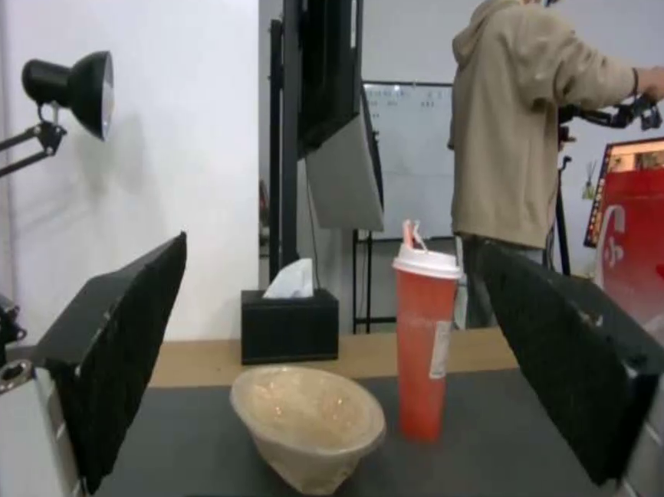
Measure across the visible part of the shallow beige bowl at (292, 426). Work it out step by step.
Physical size ≈ 13.7 cm
Edge pixels: (263, 458), (341, 377)
Size in the image = √((341 - 263)² + (458 - 377)²) = 112 px
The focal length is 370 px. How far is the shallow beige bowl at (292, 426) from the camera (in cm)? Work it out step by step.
Depth = focal length · physical size / size in the image = 370 · 13.7 / 112 = 45.3 cm
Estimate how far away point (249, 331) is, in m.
0.73
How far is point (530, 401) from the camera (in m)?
0.61
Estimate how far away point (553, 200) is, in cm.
129.4
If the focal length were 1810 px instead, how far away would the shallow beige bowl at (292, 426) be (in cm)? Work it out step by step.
Depth = focal length · physical size / size in the image = 1810 · 13.7 / 112 = 221.4 cm
